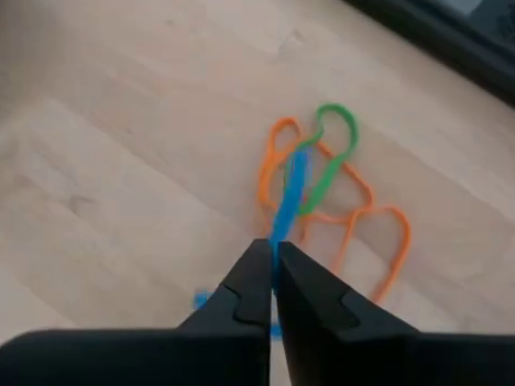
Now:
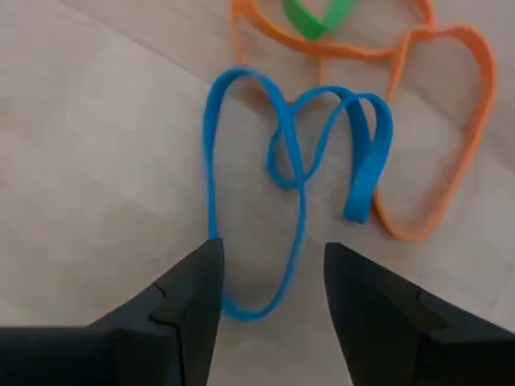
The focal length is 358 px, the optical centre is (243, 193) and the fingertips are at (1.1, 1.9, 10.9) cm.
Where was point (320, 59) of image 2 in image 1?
[305, 221]
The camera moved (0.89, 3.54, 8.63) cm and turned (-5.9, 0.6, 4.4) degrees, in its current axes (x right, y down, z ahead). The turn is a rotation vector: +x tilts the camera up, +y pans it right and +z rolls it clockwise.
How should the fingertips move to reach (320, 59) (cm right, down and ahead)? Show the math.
Match in image 1: (305, 221)
Lens distortion: small
Corrected for the turn = (305, 221) rotated by (5.9, -0.6, -4.4) degrees = (302, 179)
Shift in y = 179 - 59 = 120 px
Pixels from centre = 179 - 193 = -14 px
Depth = (focal length * move down - pixels from centre * move ahead) / shift = (358 * 3.54 - (-14) * 8.63) / 120 = (1267.32 - (-120.82)) / 120 = 1388.14 / 120 = 11.6 cm
Right of the camera = (x - centre x) * depth / focal length = (320 - 243) * 11.6 / 358 = 2.5 cm
Down from the camera = (y - centre y) * depth / focal length = (59 - 193) * 11.6 / 358 = -4.3 cm
Offset = (right, down, depth) - fingertips = (2.5, -4.3, 11.6) - (1.1, 1.9, 10.9) = (1.4, -6.2, 0.7) cm
Is that point where the fingertips would close? no
